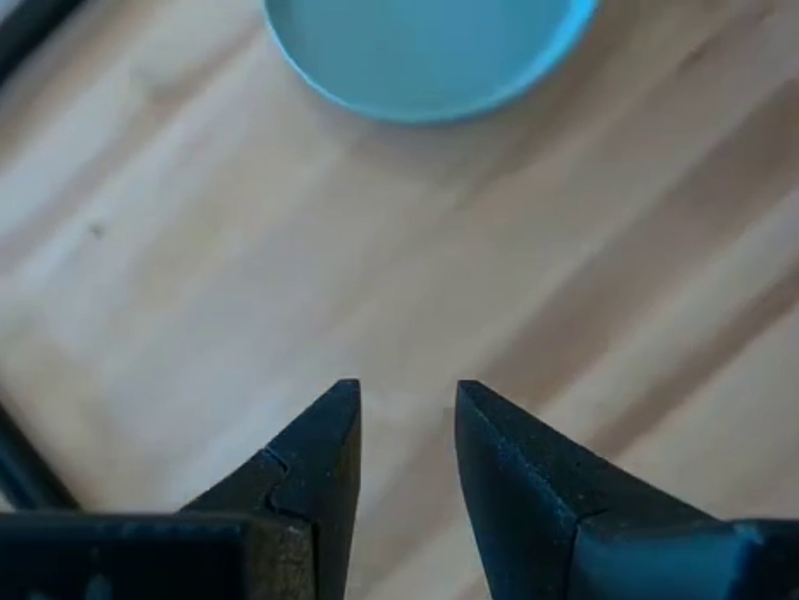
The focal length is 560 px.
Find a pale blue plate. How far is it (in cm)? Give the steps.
Pixel: (416, 57)
Edge pixels: (289, 59), (561, 59)
Apparent span = 561 - 289 = 272 px
Actual span: about 14.7 cm
Depth = focal length * actual span / apparent span = 560 * 14.7 / 272 = 30.3 cm
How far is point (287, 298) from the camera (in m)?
0.320
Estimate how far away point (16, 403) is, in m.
0.339
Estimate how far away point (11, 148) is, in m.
0.347
